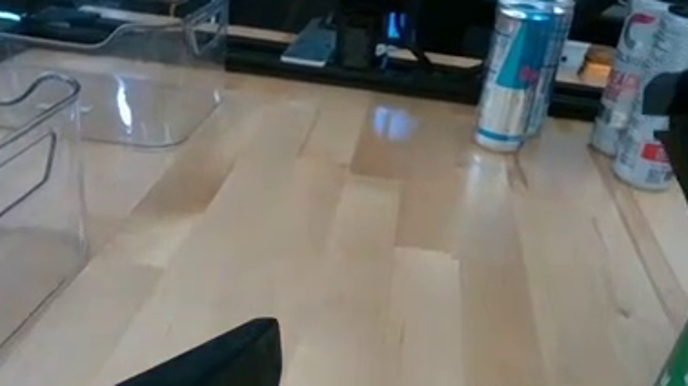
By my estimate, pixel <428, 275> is 39.8cm from the camera.
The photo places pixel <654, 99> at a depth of 27.2cm.
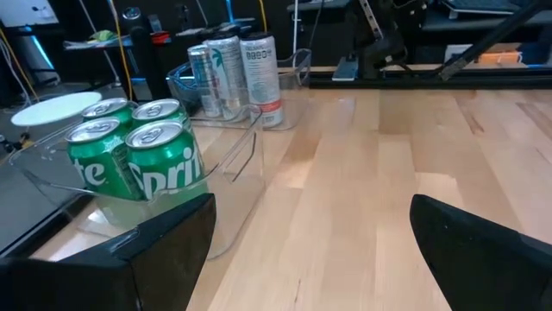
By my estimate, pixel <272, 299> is 25.3cm from the camera.
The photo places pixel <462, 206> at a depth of 31.7cm.
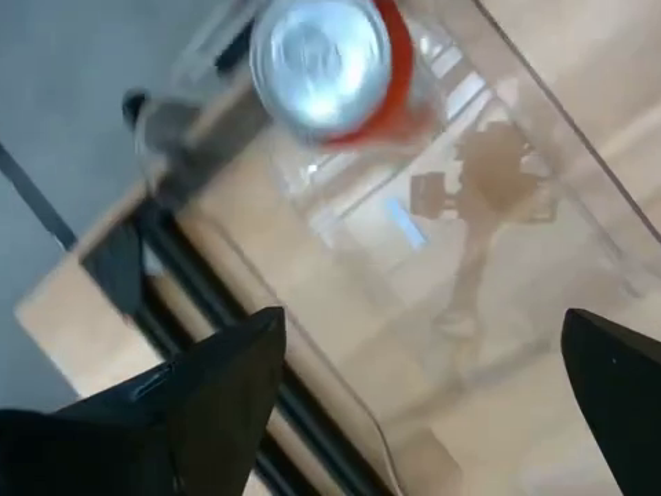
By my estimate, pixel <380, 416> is 33.4cm from the camera.
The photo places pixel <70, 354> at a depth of 41.0cm.
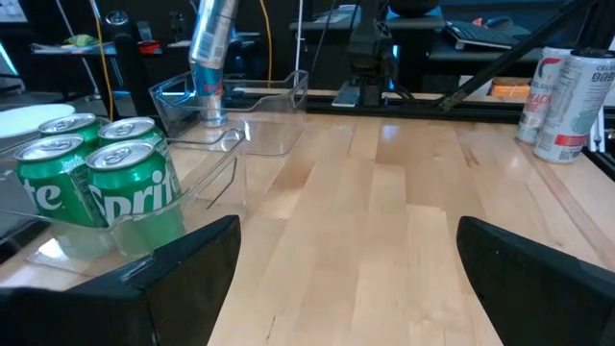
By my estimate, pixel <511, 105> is 65.8cm from the camera.
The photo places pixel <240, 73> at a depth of 261.7cm.
